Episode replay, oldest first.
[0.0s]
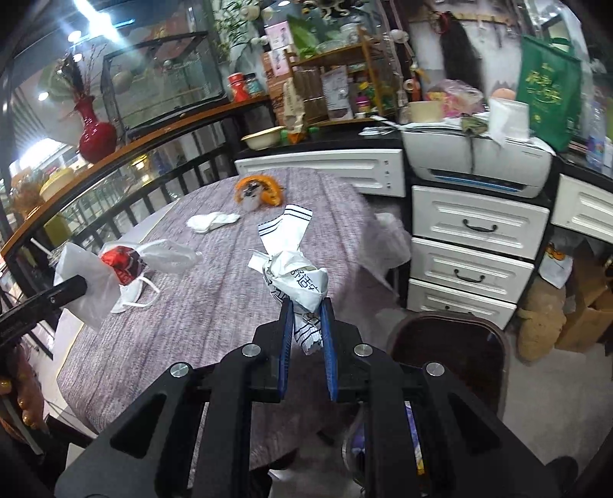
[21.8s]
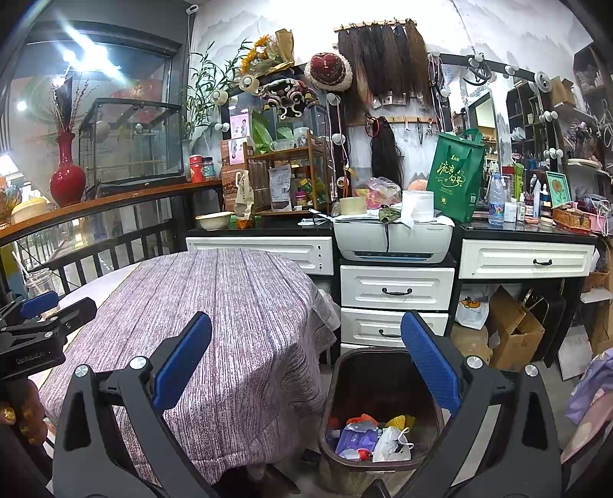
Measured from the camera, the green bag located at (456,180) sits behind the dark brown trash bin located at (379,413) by seventeen centimetres.
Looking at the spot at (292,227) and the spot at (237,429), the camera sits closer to the spot at (237,429).
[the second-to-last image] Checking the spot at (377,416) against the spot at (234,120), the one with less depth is the spot at (377,416).
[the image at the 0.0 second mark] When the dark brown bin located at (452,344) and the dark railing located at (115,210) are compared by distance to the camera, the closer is the dark brown bin.
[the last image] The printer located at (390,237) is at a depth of seventy-three centimetres.
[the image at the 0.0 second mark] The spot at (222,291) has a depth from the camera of twenty-seven centimetres.
